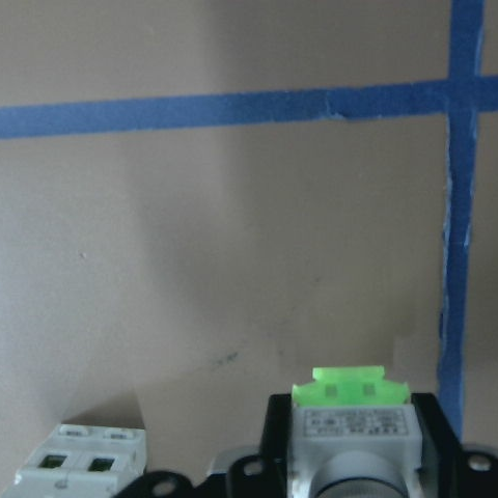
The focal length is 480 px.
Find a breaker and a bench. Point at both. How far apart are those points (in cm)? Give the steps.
Breaker: pixel (83, 457), depth ~ 17.6 cm
Bench: pixel (239, 260), depth ~ 17.0 cm
Offset across the image ~ 9.3 cm
Depth offset = 17.6 - 17.0 = 0.6 cm
Straight-line distance = sqrt(offset across the image**2 + depth offset**2) = sqrt(9.3**2 + 0.6**2) = 9.3 cm
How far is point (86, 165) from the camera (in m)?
0.159
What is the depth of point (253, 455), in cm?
11.7
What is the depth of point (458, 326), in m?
0.179
